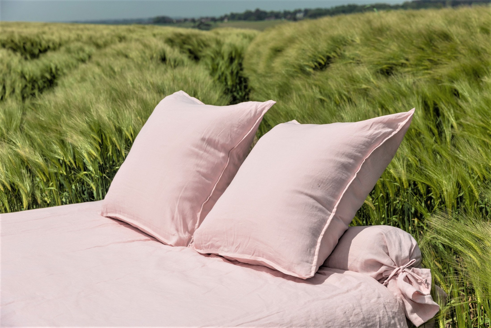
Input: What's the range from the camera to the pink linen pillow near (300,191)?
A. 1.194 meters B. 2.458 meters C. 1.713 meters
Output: C
